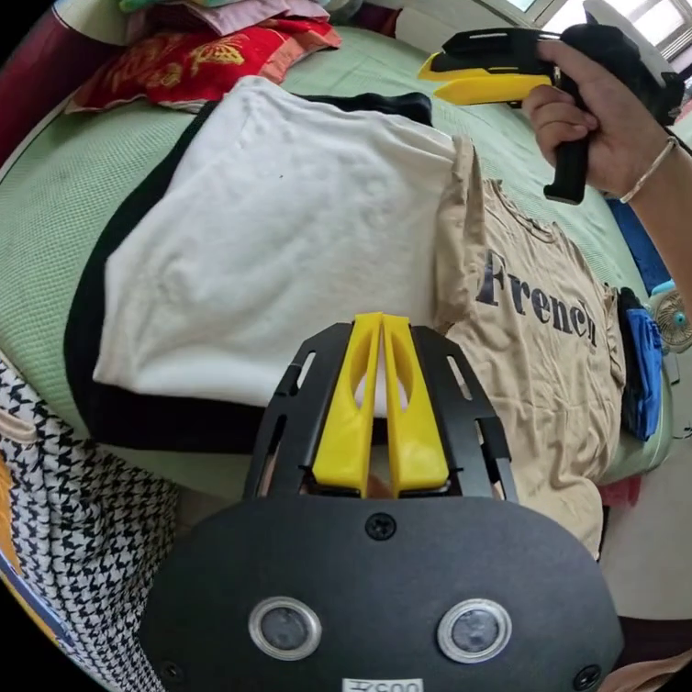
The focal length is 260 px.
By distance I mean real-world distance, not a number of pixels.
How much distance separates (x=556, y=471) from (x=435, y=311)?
328 millimetres

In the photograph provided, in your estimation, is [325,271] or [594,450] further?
[594,450]

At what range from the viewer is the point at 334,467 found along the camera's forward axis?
67 millimetres

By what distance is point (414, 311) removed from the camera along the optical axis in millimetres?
228

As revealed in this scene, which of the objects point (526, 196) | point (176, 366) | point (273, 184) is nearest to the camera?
point (176, 366)

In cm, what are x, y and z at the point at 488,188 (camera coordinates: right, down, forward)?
(27.1, -30.9, 39.1)

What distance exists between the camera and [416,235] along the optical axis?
226 mm

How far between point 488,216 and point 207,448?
502mm

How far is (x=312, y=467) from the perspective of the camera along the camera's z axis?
6.8cm

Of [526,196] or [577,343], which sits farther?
[526,196]

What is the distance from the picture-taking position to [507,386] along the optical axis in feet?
0.974

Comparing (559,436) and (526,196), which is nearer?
(559,436)

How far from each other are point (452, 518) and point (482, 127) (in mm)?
959

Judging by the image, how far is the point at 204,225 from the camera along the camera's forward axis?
0.147 meters

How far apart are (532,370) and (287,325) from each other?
35.6cm

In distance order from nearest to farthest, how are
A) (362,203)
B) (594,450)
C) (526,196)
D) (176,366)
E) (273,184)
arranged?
(176,366), (273,184), (362,203), (594,450), (526,196)

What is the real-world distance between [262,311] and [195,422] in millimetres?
91

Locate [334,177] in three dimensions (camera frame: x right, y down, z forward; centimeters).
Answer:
(-1.5, -15.2, 20.4)

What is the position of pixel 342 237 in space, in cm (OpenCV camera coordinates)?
(-0.5, -9.1, 20.4)

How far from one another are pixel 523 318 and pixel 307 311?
0.340m

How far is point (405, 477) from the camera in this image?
0.064 m

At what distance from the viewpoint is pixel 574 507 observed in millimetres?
259

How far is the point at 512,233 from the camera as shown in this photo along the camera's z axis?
382 millimetres
